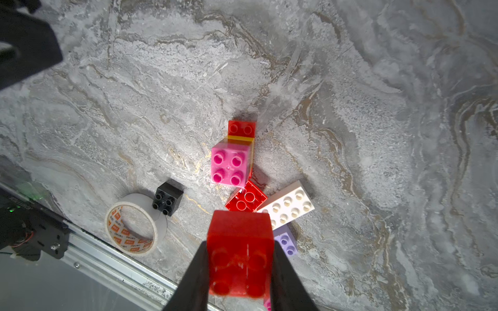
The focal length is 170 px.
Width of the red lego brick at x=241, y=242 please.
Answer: 3.1 centimetres.
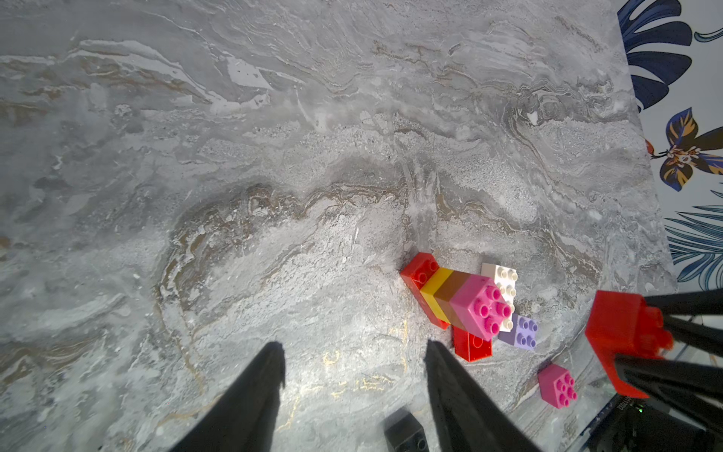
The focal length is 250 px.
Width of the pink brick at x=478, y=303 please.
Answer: 3.6 centimetres.
